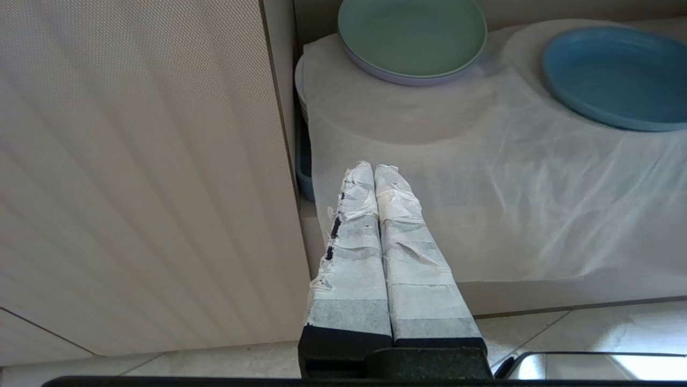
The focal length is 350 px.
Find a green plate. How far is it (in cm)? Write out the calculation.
Pixel: (413, 34)
Endpoints: (343, 43), (485, 43)
Apparent size = 485 - 343 = 142 px
True size ≈ 18.6 cm
Depth = focal length · true size / apparent size = 350 · 18.6 / 142 = 45.8 cm
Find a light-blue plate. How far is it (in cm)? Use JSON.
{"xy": [616, 74], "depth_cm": 44.9}
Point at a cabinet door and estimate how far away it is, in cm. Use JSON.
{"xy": [134, 161], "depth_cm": 27.4}
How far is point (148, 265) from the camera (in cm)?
39.5
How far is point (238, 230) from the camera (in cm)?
35.6
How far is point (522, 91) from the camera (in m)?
0.430
